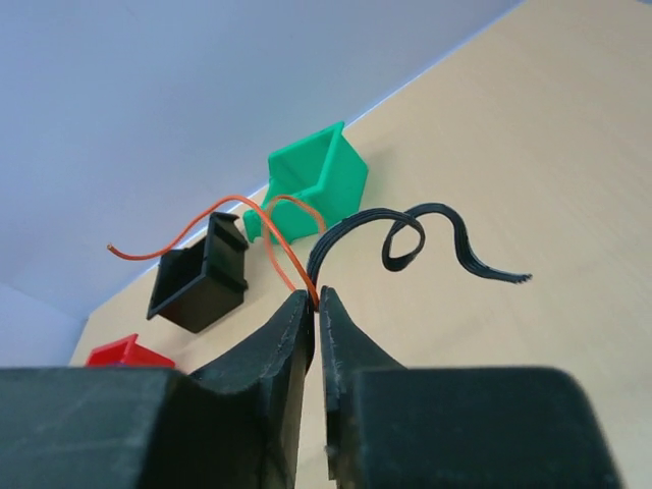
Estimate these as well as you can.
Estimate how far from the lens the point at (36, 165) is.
671 mm.
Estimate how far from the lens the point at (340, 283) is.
464 mm.
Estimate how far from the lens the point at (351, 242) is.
493 mm.
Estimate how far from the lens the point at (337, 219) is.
503 mm.
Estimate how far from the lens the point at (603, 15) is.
445 mm.
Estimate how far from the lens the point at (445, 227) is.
413 mm.
